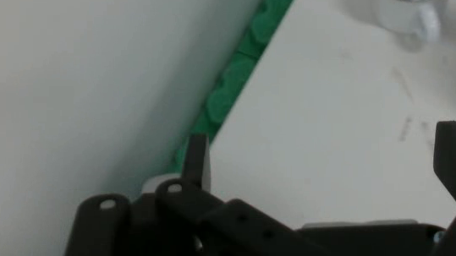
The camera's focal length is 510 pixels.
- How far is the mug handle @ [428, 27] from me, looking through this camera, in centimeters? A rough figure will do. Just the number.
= 50
